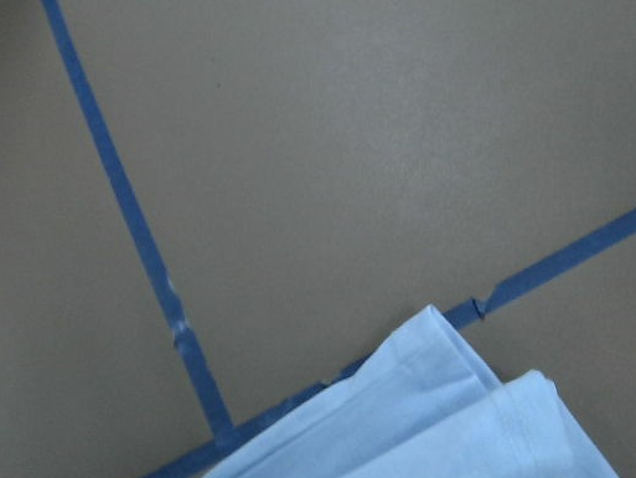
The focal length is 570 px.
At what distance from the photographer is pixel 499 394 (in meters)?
0.235

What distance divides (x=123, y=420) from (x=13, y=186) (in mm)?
159

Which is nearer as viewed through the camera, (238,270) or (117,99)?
(238,270)

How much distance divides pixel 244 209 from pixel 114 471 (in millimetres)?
137

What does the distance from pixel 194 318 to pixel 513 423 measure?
0.152 meters

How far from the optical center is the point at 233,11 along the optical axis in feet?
1.178

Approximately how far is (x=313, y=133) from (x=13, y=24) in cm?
23.6

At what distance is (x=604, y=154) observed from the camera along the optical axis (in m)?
0.273

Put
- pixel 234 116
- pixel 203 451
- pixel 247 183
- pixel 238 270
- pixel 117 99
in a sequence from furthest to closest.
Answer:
pixel 117 99
pixel 234 116
pixel 247 183
pixel 238 270
pixel 203 451

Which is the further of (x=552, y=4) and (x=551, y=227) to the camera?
(x=552, y=4)

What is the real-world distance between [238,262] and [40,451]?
12.5 centimetres

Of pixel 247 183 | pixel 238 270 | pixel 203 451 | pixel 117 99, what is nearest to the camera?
pixel 203 451

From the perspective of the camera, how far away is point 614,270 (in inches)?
9.83

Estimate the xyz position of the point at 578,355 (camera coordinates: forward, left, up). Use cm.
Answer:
(23.8, -11.0, -4.9)

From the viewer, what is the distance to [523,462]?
0.224m

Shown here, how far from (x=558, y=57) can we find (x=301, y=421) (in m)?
0.226

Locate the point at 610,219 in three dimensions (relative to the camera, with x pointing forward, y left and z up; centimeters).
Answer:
(25.9, -13.4, 0.9)

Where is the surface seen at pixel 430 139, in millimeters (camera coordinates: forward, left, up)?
(295, -58, 51)

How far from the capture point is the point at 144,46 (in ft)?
1.186

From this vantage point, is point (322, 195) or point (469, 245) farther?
point (322, 195)

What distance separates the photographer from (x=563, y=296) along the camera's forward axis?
24.9 cm

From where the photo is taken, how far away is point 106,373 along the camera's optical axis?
10.87 inches

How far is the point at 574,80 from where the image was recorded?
29.2 cm
